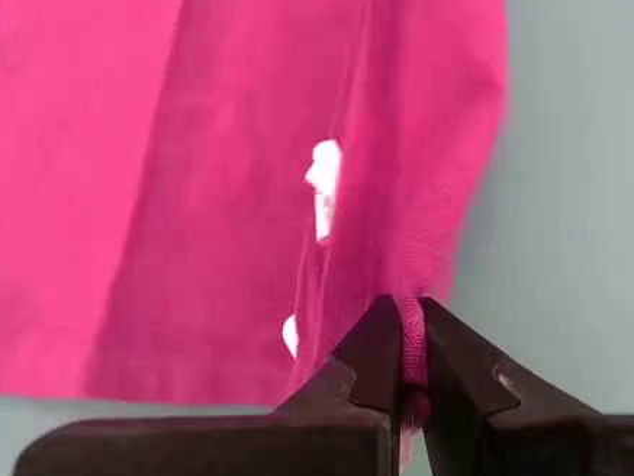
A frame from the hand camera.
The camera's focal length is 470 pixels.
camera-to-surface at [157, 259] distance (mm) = 183
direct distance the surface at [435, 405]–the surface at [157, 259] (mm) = 133
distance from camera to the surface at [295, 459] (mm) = 36
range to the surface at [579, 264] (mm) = 175
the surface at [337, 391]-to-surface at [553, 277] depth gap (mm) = 111
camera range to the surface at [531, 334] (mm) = 170
